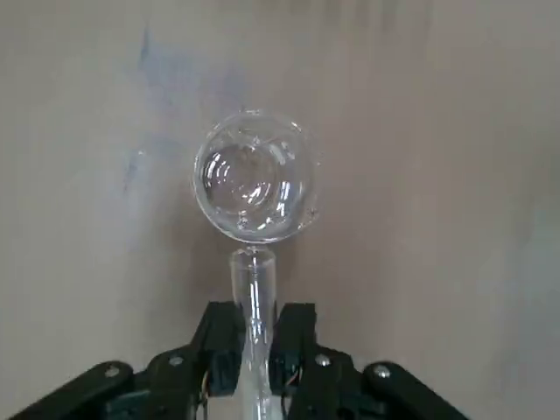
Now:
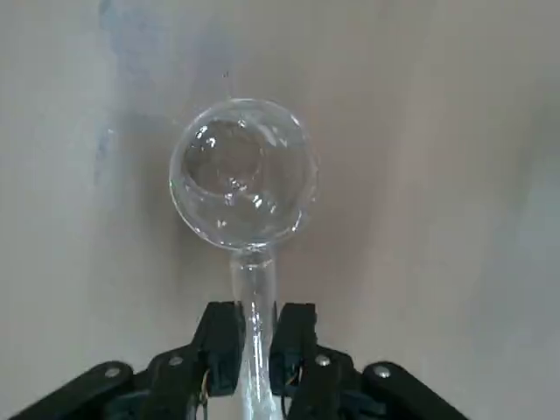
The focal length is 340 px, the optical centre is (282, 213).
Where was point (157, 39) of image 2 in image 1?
[185, 77]
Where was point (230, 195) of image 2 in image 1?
[244, 211]
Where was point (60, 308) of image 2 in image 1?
[82, 318]
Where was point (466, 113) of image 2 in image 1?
[461, 141]
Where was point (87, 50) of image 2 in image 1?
[128, 86]
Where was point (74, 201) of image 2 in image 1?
[105, 215]
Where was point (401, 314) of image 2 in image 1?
[414, 338]
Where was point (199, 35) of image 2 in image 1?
[220, 74]
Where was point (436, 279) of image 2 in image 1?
[447, 302]
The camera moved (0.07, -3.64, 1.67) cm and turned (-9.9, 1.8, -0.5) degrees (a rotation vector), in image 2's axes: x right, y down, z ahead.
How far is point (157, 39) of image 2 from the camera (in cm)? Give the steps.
Same point in image 1: (185, 77)
Lens distortion: small
Without the rotation = (185, 77) rotated by (9.9, -1.8, 0.5) degrees = (165, 0)
Parallax in y = 0 - 39 = -39 px
Pixels from centre = 0 - 213 = -213 px
Depth = (focal length × move down - pixels from centre × move ahead) / parallax = (340 × (-3.64) - (-213) × 1.67) / (-39) = (-1237.6 - (-355.71)) / (-39) = -881.89 / (-39) = 22.6 cm
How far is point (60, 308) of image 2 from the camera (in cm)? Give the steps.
Same point in image 1: (82, 318)
Lens distortion: small
Without the rotation = (82, 318) rotated by (9.9, -1.8, 0.5) degrees = (74, 256)
Parallax in y = 256 - 308 = -52 px
Pixels from centre = 256 - 213 = 43 px
Depth = (focal length × move down - pixels from centre × move ahead) / parallax = (340 × (-3.64) - 43 × 1.67) / (-52) = (-1237.6 - 71.81) / (-52) = -1309.41 / (-52) = 25.2 cm
